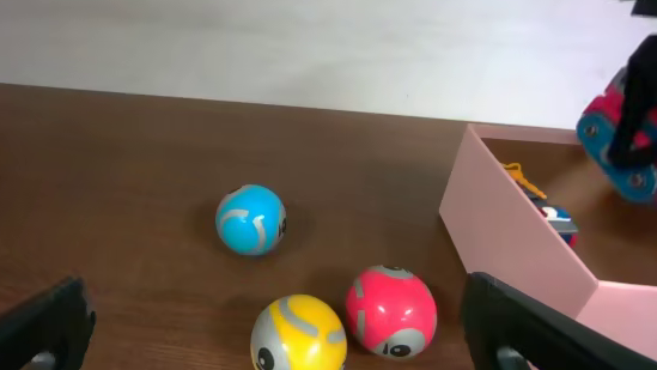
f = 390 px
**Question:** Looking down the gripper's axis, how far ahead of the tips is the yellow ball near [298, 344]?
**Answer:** 7.9 cm.

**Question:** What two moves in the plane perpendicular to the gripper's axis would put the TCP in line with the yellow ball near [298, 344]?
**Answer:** Right 1.1 cm, then down 11.8 cm.

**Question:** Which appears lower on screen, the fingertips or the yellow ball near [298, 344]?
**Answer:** The yellow ball near [298, 344].

